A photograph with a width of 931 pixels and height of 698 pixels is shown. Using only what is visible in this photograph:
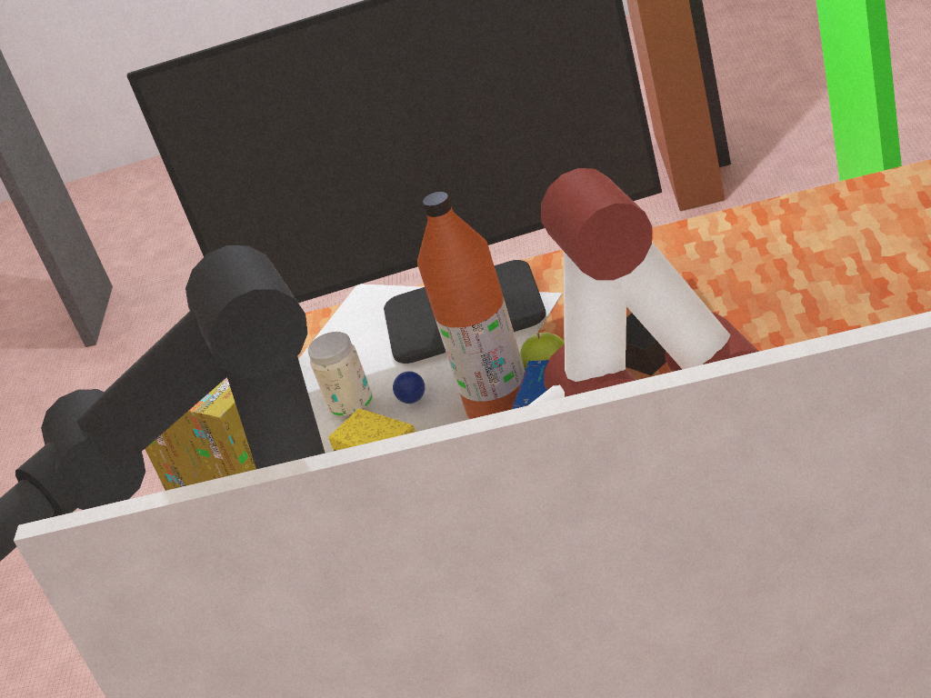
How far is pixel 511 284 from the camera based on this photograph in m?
2.10

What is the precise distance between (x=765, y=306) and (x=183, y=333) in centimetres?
88.3

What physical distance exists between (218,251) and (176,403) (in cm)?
15.0

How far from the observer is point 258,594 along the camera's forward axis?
4.286ft

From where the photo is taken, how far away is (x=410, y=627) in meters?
1.34

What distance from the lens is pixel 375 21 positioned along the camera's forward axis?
6.021 feet

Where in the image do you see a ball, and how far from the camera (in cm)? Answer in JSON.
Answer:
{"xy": [408, 387], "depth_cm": 192.2}

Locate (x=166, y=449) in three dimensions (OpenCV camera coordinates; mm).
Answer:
(-354, 119, 1750)

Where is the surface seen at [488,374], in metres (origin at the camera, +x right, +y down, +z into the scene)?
(0.029, 0.032, 1.821)

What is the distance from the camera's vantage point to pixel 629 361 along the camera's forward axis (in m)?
1.88

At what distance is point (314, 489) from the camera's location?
4.071 ft

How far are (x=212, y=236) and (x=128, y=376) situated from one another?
0.61 metres

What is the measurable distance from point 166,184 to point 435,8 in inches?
121.54

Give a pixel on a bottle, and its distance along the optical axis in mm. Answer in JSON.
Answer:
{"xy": [469, 311], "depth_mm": 1766}

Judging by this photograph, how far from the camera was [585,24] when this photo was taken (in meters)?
1.88

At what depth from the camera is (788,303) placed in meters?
1.92

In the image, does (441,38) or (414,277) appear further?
(414,277)

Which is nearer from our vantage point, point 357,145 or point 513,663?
point 513,663

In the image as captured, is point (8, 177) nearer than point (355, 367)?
No
